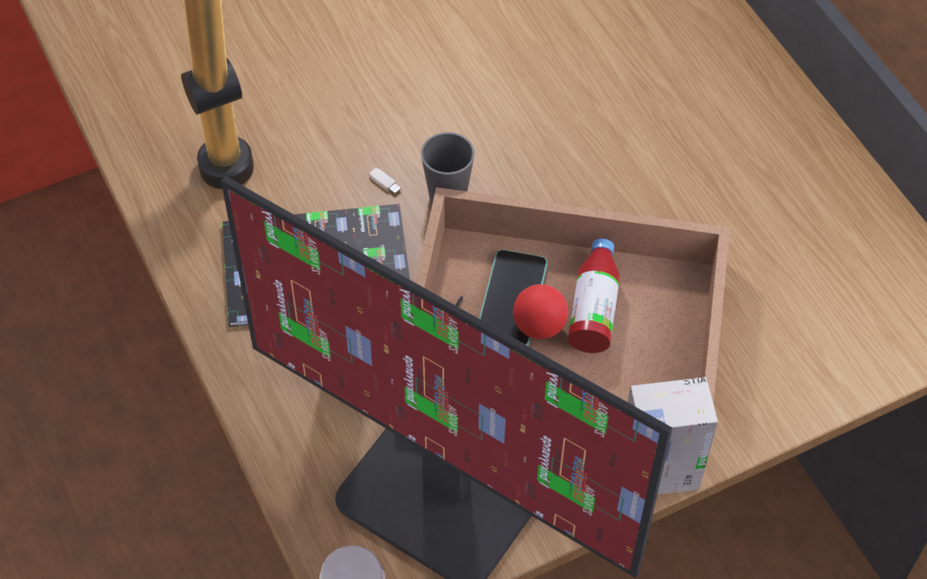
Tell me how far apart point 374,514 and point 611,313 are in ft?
1.35

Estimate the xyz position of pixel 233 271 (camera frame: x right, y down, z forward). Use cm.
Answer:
(-31.3, -2.5, 222.3)

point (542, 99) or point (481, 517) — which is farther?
point (542, 99)

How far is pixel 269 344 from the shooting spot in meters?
1.99

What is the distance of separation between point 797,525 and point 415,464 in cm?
110.5

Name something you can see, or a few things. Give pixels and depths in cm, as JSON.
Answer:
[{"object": "bottle", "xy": [594, 300], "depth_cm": 214.1}, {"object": "plug", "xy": [384, 181], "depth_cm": 231.1}]

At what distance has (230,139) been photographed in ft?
7.39

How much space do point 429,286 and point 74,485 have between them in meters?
1.07

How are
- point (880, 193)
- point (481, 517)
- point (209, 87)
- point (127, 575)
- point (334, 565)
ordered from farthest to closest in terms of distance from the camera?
point (127, 575) > point (880, 193) > point (209, 87) > point (481, 517) > point (334, 565)

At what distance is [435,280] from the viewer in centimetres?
222.5

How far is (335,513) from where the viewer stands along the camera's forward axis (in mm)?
2031

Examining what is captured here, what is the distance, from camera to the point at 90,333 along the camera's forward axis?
3142mm

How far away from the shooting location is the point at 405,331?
1.75 m

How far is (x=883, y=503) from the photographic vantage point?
2.74m

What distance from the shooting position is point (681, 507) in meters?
2.07

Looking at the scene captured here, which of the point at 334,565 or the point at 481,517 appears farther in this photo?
the point at 481,517

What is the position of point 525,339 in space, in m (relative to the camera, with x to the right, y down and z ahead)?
(0.082, 0.067, 2.163)

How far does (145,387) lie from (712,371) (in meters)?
1.37
